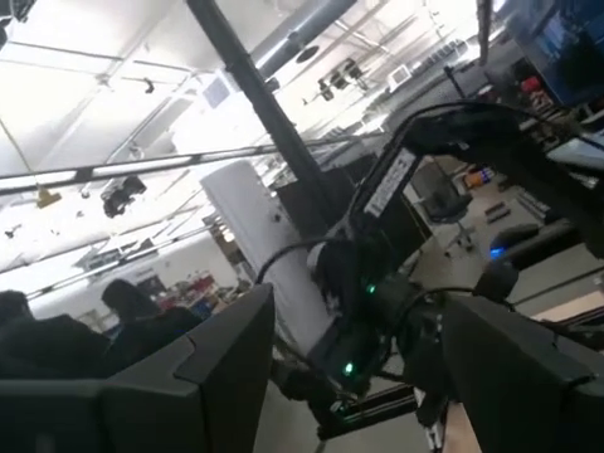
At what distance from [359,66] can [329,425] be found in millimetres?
4829

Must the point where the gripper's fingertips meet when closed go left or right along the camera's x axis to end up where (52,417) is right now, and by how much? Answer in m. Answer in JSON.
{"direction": "left", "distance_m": 0.037}

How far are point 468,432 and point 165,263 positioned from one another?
4.72m

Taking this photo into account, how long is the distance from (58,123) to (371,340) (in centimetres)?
383.9

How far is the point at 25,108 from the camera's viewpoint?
10.226 feet

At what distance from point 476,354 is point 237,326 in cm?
5.0

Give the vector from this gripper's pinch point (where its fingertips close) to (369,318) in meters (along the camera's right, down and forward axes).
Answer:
(0.059, 0.081, 0.330)

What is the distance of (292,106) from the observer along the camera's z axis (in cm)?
497.1

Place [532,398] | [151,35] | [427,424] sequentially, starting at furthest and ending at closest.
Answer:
[151,35] > [427,424] > [532,398]

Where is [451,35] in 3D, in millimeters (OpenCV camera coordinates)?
(1782, -2273, 4766)

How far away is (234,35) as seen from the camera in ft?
2.29

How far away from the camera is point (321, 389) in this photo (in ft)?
2.68

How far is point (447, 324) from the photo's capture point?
98 mm

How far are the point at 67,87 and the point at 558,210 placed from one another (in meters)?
3.59

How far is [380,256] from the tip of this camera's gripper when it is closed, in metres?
0.36

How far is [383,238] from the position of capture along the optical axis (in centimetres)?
46.3

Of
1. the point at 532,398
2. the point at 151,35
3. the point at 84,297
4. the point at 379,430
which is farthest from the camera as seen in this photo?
the point at 84,297

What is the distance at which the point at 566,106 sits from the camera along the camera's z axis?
1281 mm

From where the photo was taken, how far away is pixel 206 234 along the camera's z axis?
16.444ft

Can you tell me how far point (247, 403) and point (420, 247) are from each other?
5.43m

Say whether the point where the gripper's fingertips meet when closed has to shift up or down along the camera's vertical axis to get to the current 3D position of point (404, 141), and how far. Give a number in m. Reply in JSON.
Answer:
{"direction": "up", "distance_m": 0.118}

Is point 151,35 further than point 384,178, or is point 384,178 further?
point 151,35

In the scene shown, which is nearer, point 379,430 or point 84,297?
point 379,430

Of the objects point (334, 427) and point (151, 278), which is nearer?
point (334, 427)

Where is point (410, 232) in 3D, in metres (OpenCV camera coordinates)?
(1.406, 0.073, 5.192)

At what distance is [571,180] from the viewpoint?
509mm

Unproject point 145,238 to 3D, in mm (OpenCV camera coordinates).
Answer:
(-1874, 144, 4941)
